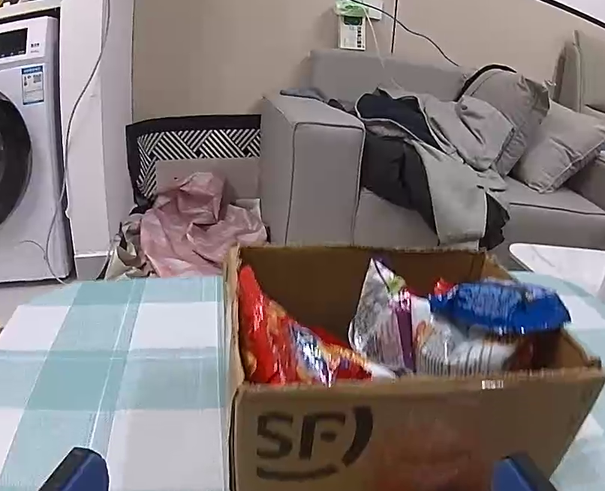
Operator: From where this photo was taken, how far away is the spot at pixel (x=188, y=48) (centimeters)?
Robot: 183.6
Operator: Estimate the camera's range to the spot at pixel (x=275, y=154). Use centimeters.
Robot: 151.0
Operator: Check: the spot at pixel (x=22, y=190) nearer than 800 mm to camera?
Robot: no
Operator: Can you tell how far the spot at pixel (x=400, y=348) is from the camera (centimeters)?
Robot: 31.8
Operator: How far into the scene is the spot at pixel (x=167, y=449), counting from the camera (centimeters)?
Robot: 29.9
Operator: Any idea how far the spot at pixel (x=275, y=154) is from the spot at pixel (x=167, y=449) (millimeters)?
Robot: 1290
